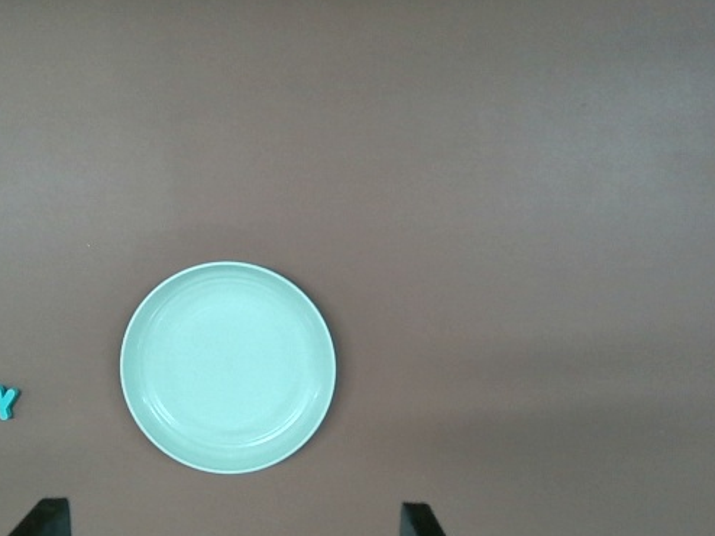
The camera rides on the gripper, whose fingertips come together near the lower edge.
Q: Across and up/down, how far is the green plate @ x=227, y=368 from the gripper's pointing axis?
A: 3 centimeters to the left; 4 centimeters down
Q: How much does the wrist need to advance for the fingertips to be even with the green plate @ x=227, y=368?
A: Approximately 37 centimeters
